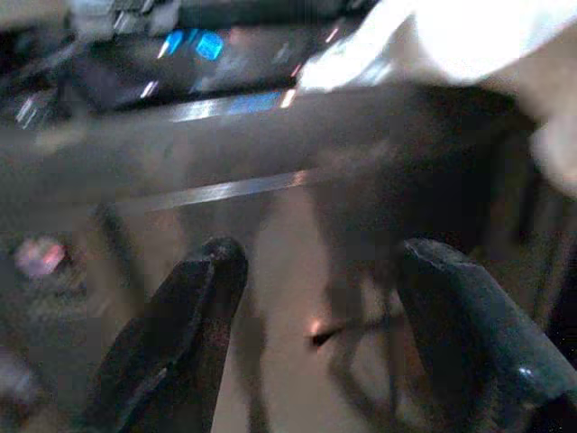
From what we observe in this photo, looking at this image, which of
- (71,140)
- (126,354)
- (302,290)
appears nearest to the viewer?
(126,354)

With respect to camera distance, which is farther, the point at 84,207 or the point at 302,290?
the point at 302,290

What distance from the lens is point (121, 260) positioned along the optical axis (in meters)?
0.244

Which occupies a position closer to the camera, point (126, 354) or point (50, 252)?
point (126, 354)

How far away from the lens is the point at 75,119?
0.693ft

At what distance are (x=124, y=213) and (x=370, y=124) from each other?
0.556 ft

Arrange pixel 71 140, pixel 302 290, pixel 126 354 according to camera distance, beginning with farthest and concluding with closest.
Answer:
pixel 302 290
pixel 71 140
pixel 126 354

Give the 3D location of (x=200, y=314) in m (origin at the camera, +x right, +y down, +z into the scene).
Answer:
(-0.016, 0.018, 0.066)

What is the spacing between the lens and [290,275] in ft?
0.944

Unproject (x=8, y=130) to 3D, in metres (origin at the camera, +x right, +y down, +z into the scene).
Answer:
(-0.155, -0.047, 0.200)

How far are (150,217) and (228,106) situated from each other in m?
0.087

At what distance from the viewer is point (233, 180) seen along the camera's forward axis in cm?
24.1

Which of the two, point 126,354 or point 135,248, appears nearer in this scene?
point 126,354

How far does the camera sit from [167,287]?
74 mm

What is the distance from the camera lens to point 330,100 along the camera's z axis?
233 millimetres

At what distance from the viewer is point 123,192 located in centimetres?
22.6

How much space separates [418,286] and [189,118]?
0.584 ft

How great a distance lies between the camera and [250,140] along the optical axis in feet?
0.765

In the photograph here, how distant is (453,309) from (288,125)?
185 mm

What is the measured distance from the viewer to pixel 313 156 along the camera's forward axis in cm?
24.7

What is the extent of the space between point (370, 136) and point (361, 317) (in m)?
0.166

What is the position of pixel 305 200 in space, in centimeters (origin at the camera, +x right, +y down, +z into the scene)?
(0.9, -1.1, 26.1)

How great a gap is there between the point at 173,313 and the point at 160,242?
0.191 meters
